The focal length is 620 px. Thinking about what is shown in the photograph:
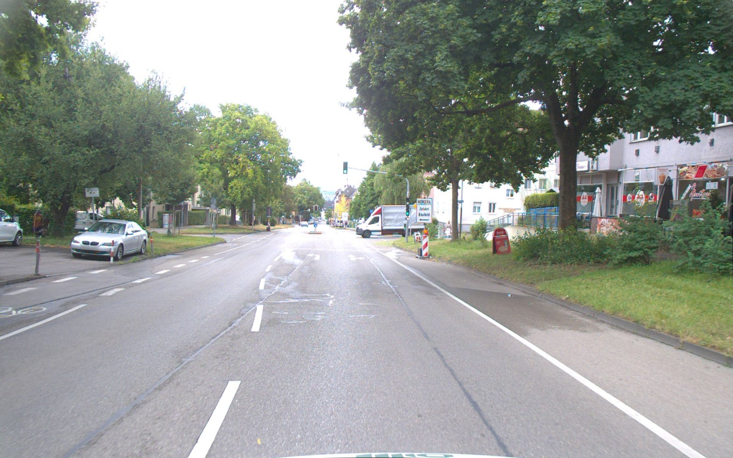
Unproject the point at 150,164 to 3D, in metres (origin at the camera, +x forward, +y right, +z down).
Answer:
(31.46, -11.32, -2.97)

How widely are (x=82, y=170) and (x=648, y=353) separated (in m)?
25.8

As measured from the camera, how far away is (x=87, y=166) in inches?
1059

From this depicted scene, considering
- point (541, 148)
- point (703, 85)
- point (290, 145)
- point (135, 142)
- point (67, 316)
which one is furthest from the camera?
point (290, 145)

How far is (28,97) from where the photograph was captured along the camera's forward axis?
26.6 meters

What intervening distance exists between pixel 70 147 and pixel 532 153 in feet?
70.4

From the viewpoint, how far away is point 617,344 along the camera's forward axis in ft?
27.5

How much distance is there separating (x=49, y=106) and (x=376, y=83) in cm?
1868

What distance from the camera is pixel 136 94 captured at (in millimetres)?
30008

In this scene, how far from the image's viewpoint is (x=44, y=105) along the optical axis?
1099 inches

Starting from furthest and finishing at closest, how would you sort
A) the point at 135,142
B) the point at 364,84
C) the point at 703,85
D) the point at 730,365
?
the point at 135,142
the point at 364,84
the point at 703,85
the point at 730,365

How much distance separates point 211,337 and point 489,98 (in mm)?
18772

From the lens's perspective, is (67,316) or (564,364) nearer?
(564,364)

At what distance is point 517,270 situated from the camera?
1846 cm

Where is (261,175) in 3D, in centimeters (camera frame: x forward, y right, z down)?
(7183, -1294, -549)

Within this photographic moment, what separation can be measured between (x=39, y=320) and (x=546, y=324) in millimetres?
8425

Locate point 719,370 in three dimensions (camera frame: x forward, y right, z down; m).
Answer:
(6.85, 3.85, 1.54)

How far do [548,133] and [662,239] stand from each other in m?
7.47

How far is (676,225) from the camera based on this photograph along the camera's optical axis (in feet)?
41.6

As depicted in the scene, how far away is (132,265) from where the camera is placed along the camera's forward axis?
2350cm

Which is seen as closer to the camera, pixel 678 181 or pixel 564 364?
pixel 564 364

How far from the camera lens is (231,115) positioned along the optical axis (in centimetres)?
7165

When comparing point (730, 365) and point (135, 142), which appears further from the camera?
point (135, 142)
